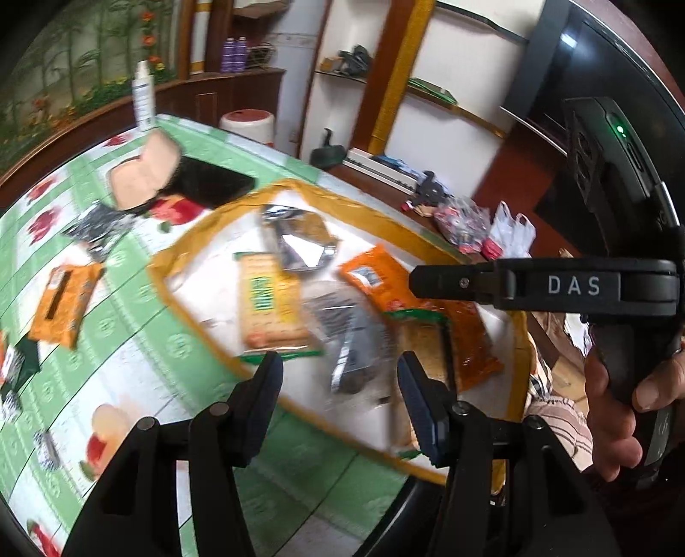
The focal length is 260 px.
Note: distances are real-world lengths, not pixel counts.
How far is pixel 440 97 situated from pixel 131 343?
4.246ft

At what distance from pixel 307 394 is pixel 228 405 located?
10.6cm

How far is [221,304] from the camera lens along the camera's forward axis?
0.668 feet

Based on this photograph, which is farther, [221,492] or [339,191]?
[339,191]

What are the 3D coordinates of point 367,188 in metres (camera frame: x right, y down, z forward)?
(0.120, -0.447, 1.118)

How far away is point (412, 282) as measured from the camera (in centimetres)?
15.1

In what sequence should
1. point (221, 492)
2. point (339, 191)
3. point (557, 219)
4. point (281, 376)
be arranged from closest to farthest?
point (221, 492) < point (281, 376) < point (339, 191) < point (557, 219)

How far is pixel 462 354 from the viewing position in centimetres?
19.2

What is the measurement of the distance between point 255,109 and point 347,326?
63.58 inches

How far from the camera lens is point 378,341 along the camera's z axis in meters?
0.177

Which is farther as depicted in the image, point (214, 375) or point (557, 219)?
point (557, 219)

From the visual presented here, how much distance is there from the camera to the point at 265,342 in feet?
0.564

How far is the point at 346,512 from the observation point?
0.426 ft

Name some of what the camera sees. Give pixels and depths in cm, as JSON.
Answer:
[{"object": "tray", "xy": [188, 258], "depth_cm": 19.5}]

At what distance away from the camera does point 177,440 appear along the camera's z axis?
0.061 metres

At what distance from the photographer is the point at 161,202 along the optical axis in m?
0.266

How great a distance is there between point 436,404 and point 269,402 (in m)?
0.061

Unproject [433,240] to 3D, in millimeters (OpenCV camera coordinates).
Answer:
(93, -47, 248)
